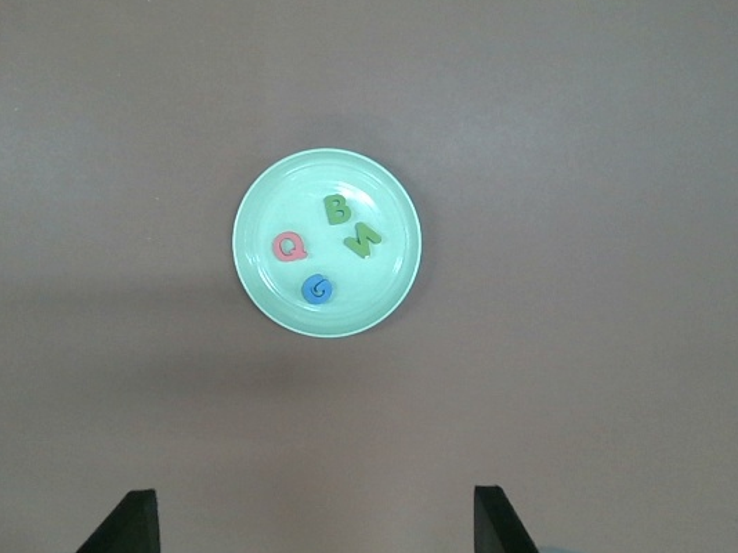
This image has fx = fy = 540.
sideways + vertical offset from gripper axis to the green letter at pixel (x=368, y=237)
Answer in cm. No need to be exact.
3 cm right, then 8 cm up
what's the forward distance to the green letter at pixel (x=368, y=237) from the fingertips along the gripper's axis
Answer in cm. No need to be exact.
~42 cm
